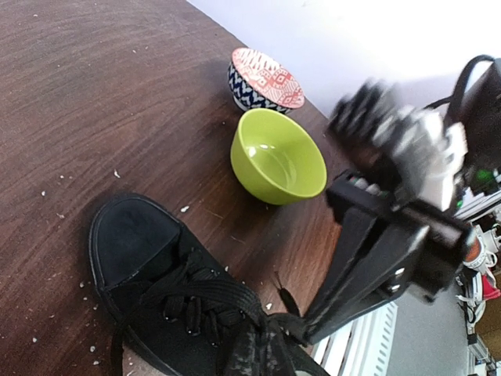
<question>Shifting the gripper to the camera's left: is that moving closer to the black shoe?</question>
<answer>yes</answer>
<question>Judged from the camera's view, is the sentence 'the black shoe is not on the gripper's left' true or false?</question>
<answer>false</answer>
